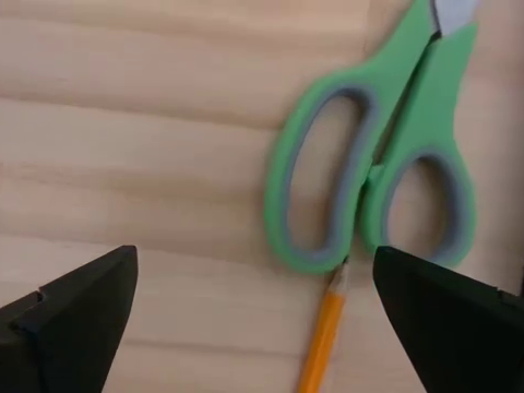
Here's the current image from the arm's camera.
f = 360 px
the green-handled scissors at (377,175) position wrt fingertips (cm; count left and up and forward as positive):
-4.2, +2.0, +2.4
